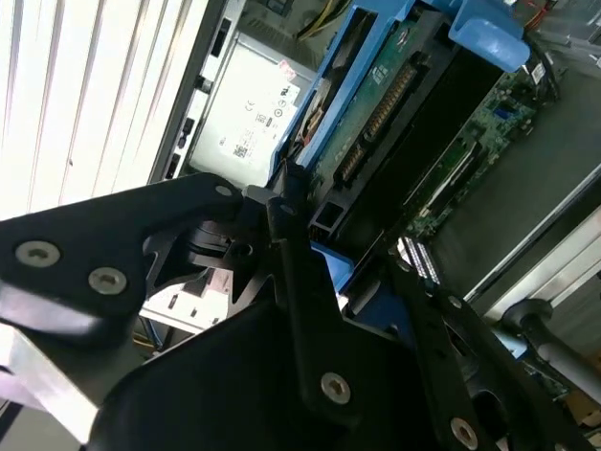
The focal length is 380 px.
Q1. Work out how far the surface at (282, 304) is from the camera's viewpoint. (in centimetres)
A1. 8.1 centimetres.

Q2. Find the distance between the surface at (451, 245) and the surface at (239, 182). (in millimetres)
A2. 295 millimetres.

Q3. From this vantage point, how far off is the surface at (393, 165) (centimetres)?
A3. 11.4 centimetres.

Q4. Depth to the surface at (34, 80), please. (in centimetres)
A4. 44.6 centimetres.

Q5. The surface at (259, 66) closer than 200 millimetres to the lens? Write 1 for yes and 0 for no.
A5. 0

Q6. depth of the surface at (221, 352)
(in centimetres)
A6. 6.9 centimetres.

